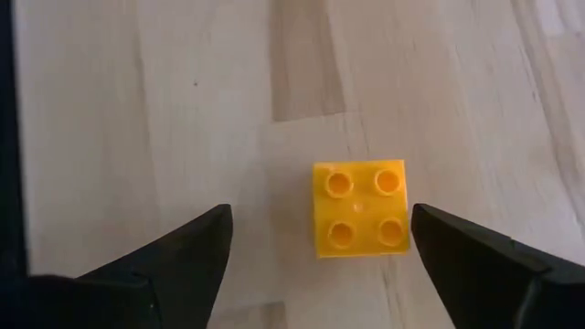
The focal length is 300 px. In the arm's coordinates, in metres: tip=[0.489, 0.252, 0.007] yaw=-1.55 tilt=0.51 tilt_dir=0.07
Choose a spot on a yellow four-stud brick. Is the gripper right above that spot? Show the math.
Yellow four-stud brick: at (359, 209)
Going straight down, the gripper lands at: (326, 215)
Error right in the image: about 0.010 m
Error up in the image: about 0.003 m
Image right, in the arm's axes = (cos(yaw), sin(yaw)) = (cos(-1.55), sin(-1.55)) = (0.021, -1.000)
Image up, in the arm's axes = (-sin(yaw), cos(yaw)) = (1.000, 0.021)
Move = error right * image right + error up * image up = 0.010 * (0.021, -1.000) + 0.003 * (1.000, 0.021) = (0.003, -0.010) m
Target = tip + move = (0.489, 0.252) + (0.003, -0.010) = (0.492, 0.242) m
Distance to move = sqrt(0.003^2 + (-0.010)^2) = 0.010 m
Lined up (within 0.02 m)? 0.010 < 0.02, so yes
